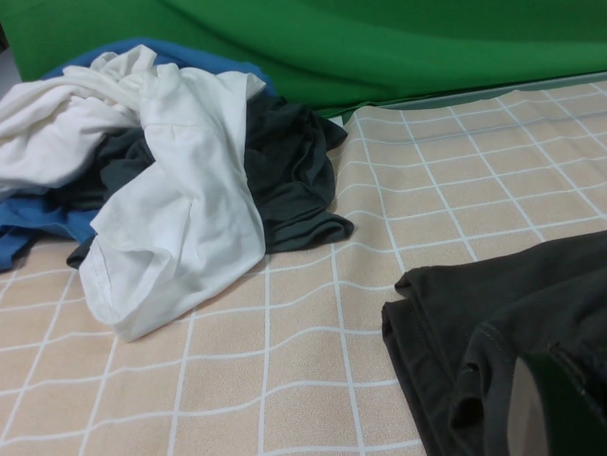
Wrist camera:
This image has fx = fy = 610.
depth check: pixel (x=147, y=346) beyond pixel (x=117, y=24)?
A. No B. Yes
A
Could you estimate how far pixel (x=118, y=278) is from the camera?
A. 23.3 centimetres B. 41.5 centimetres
B
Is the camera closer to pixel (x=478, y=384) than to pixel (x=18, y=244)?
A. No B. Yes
B
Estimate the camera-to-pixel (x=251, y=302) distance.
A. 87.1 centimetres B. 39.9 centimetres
B
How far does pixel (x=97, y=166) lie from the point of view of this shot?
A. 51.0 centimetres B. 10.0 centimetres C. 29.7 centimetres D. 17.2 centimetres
A
